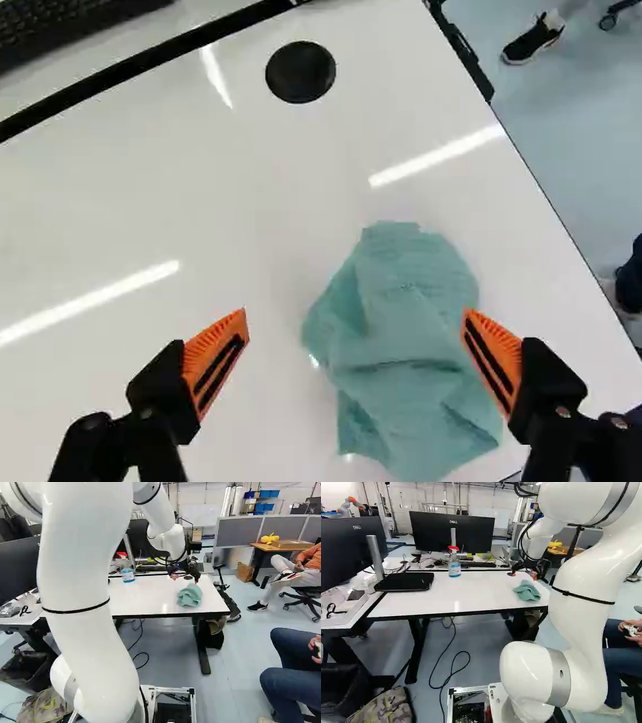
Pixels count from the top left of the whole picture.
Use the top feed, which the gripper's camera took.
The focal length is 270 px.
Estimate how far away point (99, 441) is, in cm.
9.5
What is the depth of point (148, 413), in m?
0.101
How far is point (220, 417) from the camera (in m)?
0.275
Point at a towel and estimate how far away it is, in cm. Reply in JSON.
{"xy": [403, 365], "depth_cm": 22.3}
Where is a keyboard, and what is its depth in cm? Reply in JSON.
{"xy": [64, 26], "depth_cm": 33.2}
